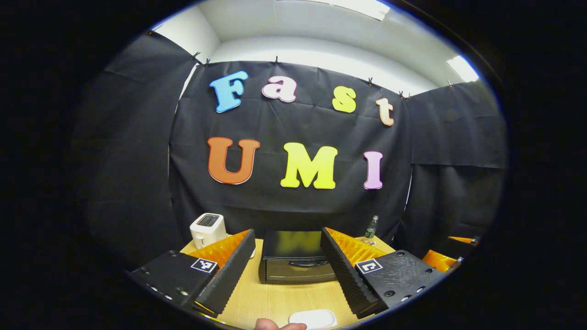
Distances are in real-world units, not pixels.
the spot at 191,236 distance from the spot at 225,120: 0.94 meters
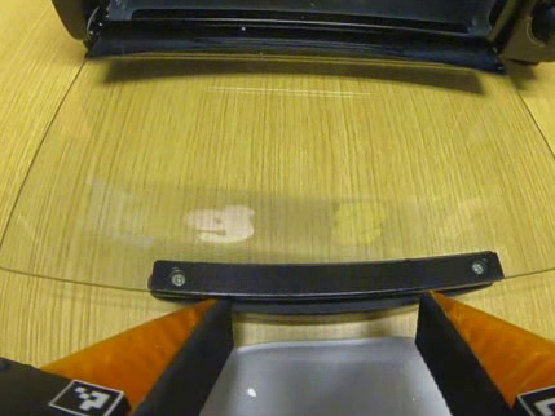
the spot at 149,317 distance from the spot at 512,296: 0.18 meters
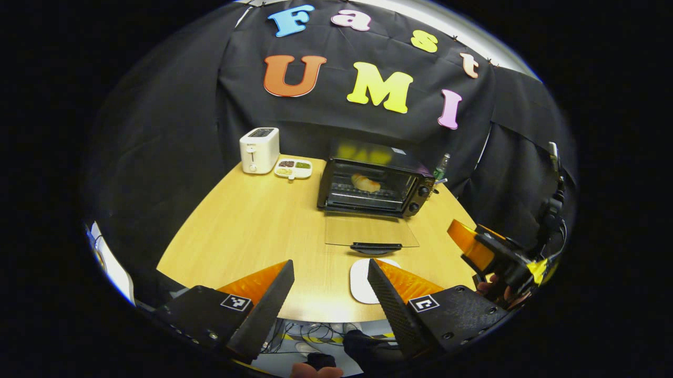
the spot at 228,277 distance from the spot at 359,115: 0.98 meters
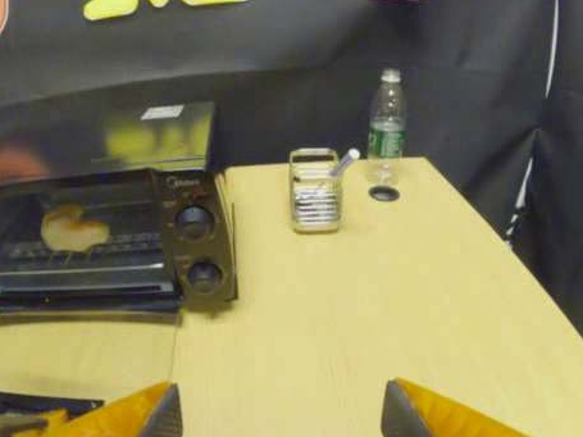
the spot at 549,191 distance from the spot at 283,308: 0.86 meters
